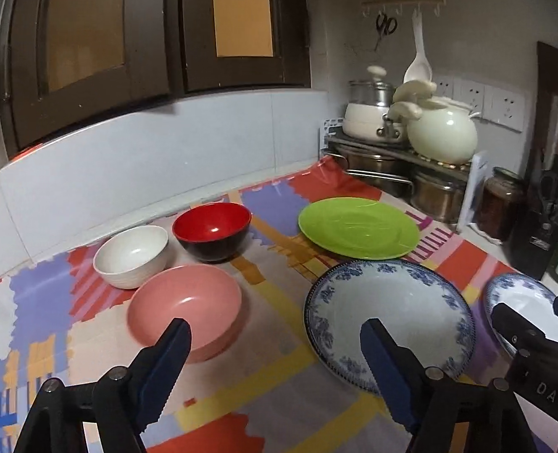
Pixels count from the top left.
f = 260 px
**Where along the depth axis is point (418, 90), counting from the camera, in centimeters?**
approximately 38.5 centimeters

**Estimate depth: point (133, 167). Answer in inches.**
approximately 16.3 inches

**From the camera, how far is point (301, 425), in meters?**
approximately 0.174 meters

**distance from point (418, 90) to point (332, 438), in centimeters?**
approximately 53.6 centimeters

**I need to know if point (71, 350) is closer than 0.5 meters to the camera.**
yes

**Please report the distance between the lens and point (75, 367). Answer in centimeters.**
approximately 20.7 centimeters

